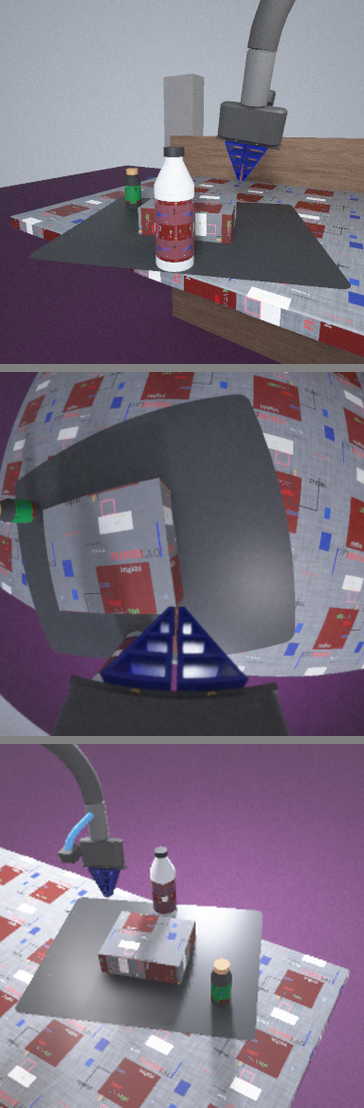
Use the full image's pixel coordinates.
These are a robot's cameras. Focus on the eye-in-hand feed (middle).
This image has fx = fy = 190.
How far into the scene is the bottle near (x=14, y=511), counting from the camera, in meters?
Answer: About 0.220 meters.
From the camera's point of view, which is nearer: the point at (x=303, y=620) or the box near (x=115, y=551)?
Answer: The box near (x=115, y=551).
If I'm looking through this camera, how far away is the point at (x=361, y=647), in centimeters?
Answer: About 22.7 centimeters.
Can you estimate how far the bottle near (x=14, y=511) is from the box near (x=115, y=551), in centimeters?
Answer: About 20.9 centimeters.
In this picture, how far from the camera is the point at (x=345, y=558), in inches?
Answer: About 8.6 inches.
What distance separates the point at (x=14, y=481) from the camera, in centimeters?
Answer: About 28.7 centimeters.
